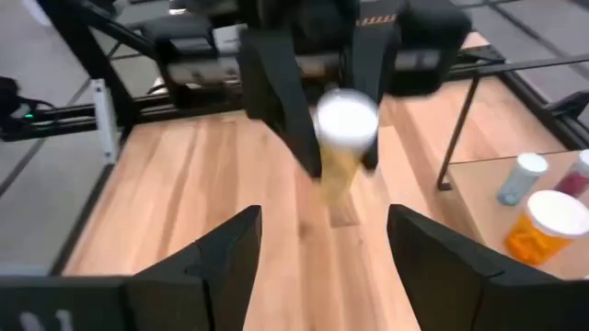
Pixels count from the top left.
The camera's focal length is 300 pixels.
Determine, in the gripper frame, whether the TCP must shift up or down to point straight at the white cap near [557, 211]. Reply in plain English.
To aim directly at the white cap near [557, 211], the end effector must shift, in its own frame, down.
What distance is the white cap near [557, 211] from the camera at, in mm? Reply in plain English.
The white cap near [557, 211] has a depth from the camera of 251 millimeters.
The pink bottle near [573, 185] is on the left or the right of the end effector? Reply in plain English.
To bring the tool in line with the pink bottle near [573, 185], nudge it right.
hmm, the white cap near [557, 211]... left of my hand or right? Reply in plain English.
With respect to the fingers, the white cap near [557, 211] is located on the right.
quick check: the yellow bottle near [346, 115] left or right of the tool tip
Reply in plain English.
Relative to the gripper, the yellow bottle near [346, 115] is on the right.
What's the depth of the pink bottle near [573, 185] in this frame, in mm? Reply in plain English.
Relative to the camera, the pink bottle near [573, 185] sits at a depth of 311 millimeters.
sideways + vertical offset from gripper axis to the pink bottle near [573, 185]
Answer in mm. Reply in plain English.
Aligning the claw with the pink bottle near [573, 185] in the gripper's own frame takes 280 millimeters right and 71 millimeters down.
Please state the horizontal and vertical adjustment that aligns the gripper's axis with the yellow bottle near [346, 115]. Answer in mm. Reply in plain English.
The alignment correction needed for the yellow bottle near [346, 115] in the gripper frame is 11 millimeters right and 31 millimeters up.
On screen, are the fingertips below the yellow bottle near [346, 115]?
Yes.
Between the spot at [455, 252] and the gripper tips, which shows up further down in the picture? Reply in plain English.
The spot at [455, 252] is further down in the picture.
